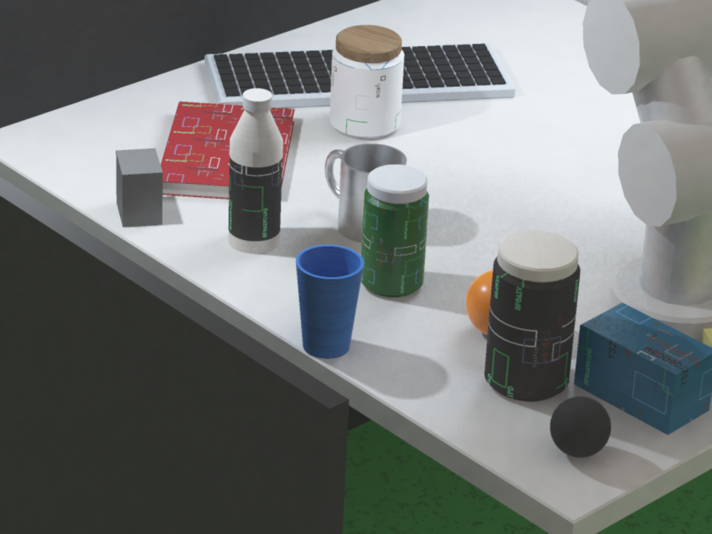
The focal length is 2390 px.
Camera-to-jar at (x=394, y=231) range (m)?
2.41

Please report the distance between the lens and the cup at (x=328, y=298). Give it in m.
2.31

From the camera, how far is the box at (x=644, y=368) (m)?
2.25

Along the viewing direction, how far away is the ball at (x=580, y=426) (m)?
2.19

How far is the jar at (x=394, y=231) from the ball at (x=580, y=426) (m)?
0.33

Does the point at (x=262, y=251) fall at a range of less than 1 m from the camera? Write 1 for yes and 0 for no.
0

